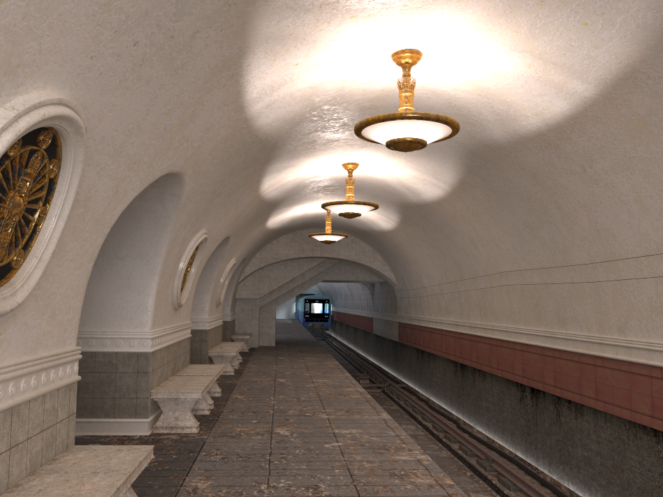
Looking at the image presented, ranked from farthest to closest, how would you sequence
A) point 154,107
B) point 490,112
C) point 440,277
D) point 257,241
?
point 257,241 > point 440,277 > point 490,112 > point 154,107

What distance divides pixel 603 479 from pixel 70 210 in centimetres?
720

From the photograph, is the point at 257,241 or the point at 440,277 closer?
the point at 440,277

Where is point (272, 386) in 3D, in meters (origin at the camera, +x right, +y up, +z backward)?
(-1.12, -2.61, -11.68)

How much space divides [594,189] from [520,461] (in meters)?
5.48

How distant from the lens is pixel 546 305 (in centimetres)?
936

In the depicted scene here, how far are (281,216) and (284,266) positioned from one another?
5.85 meters

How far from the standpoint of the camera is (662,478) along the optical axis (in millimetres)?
6708

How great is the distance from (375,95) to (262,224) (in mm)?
7928

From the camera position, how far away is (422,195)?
1170 cm

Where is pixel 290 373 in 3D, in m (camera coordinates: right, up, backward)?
(-0.90, -2.79, -13.77)

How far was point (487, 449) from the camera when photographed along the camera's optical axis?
36.9ft

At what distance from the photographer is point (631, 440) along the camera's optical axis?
7302 mm

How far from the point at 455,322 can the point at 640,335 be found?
24.2ft

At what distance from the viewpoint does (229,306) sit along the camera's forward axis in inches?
761

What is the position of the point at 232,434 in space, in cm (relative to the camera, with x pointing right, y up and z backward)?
(-119, -223, -740)

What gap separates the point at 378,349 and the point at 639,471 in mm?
18951

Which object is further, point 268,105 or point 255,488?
point 268,105

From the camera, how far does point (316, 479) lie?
5594 millimetres

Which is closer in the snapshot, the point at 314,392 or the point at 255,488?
the point at 255,488

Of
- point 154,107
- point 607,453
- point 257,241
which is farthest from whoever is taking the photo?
point 257,241

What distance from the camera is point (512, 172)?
827cm

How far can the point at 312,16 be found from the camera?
15.8 ft
